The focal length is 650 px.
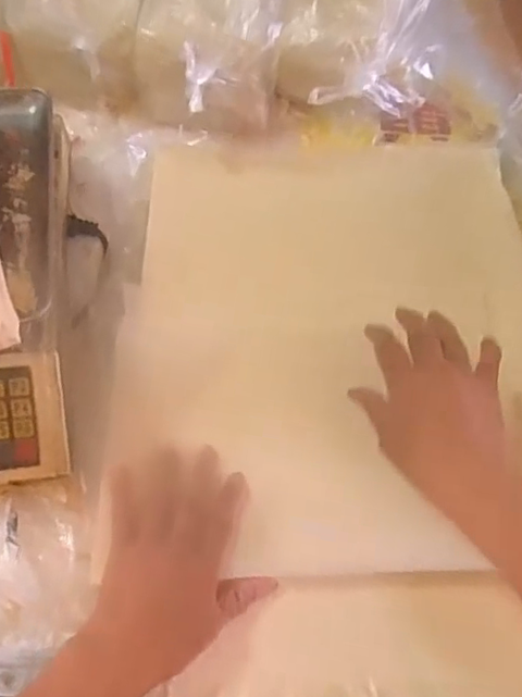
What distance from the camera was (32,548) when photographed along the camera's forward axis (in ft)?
1.51

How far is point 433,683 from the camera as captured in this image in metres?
0.45

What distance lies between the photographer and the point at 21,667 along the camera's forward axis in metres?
0.44

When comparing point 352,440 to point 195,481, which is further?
point 352,440

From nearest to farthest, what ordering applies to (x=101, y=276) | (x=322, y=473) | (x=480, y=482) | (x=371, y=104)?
(x=480, y=482), (x=322, y=473), (x=101, y=276), (x=371, y=104)

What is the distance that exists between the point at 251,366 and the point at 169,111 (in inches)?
11.38

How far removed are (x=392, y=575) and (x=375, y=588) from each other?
0.01m

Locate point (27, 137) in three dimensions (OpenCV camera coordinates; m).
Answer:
(-0.194, -0.175, 0.516)

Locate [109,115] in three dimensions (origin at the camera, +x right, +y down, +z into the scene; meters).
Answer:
(-0.157, -0.242, 0.650)

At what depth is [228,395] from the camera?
0.53 m

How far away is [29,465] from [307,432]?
8.49 inches

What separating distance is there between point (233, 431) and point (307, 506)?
0.08m

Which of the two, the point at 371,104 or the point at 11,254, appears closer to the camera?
the point at 11,254

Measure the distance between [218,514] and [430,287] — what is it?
0.29 metres

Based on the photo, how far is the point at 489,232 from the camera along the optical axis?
59.8 centimetres

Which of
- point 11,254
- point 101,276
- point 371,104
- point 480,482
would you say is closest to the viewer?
point 480,482

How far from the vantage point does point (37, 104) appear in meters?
0.52

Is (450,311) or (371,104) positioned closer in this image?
(450,311)

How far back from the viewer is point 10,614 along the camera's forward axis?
0.45 meters

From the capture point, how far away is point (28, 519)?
0.47 meters

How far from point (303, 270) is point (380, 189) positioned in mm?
116

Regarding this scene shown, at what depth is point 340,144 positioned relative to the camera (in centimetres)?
65.9

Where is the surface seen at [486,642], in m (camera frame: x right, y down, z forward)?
(0.152, 0.199, 0.463)
